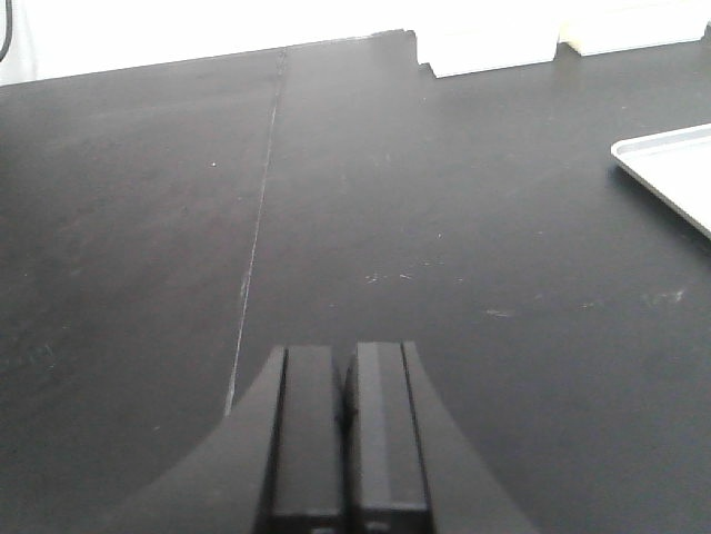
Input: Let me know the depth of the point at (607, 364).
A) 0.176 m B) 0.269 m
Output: B) 0.269 m
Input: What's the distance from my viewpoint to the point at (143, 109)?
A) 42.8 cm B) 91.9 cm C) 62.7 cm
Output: C) 62.7 cm
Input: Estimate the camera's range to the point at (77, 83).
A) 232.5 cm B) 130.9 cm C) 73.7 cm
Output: C) 73.7 cm
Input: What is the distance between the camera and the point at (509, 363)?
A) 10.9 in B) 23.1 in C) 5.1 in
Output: A) 10.9 in
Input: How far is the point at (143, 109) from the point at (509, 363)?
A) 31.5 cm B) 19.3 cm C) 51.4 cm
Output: C) 51.4 cm
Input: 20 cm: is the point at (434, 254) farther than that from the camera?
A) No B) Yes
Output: B) Yes
